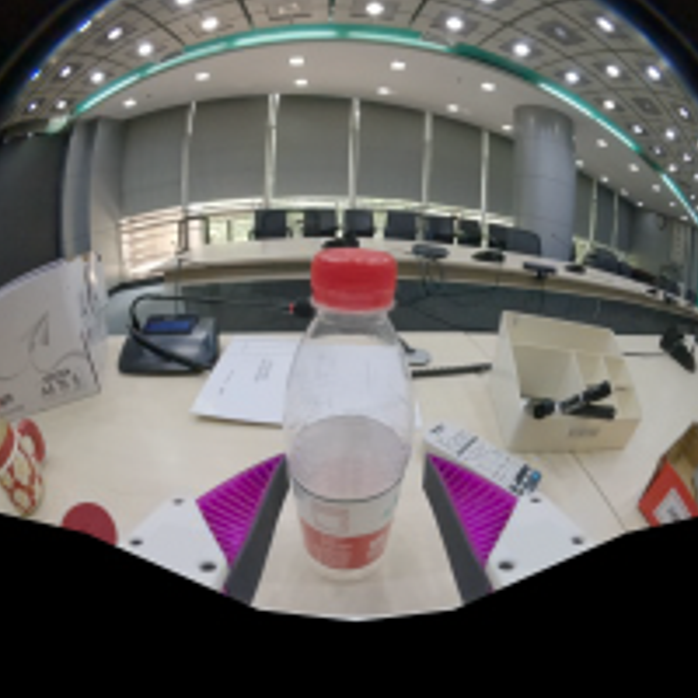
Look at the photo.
* **point-to-point distance the surface at x=486, y=225–the red cap located at x=354, y=287 (metres):** 6.29
* **the red cap located at x=354, y=287 z-depth (metres):** 0.11
* **3D dist the surface at x=130, y=218 to the tabletop located at x=490, y=403 (metres):** 5.51
* **depth of the tabletop located at x=490, y=403 (metres):** 0.41
* **the pale box located at x=567, y=382 distance to camera (metres):** 0.34
* **lens-to-surface at x=528, y=130 distance (metres):** 2.86
